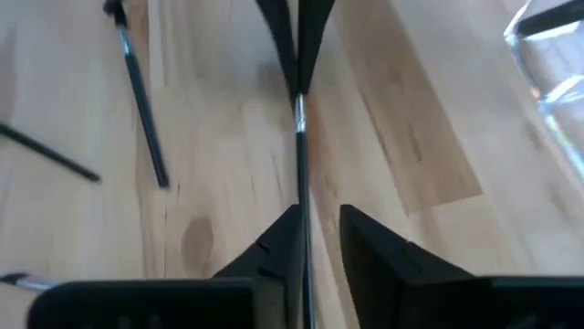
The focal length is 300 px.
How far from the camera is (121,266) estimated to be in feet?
0.51

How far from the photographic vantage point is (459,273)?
0.06 meters

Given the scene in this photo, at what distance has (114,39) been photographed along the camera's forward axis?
216 mm

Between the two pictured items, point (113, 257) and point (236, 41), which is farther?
point (236, 41)

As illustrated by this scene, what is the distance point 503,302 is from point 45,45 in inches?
11.84

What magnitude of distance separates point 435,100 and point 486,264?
94mm

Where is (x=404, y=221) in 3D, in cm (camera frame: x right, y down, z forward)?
(5.5, 2.9, 15.3)

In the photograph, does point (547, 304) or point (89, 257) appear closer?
point (547, 304)

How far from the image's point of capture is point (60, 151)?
184 mm

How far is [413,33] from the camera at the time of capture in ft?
0.65

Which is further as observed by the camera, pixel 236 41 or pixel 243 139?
pixel 236 41

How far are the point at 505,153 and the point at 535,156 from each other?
0.01 metres

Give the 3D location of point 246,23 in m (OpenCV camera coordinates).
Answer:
(-0.037, -0.103, 0.213)

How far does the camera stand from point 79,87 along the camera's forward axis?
0.20 meters

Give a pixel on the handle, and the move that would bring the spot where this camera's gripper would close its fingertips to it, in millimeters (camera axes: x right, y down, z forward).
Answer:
[299, 183], offset (-9, -9, 56)

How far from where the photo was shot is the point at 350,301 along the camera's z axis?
141mm

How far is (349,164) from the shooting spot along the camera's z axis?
167 mm

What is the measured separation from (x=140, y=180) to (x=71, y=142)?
5.8cm
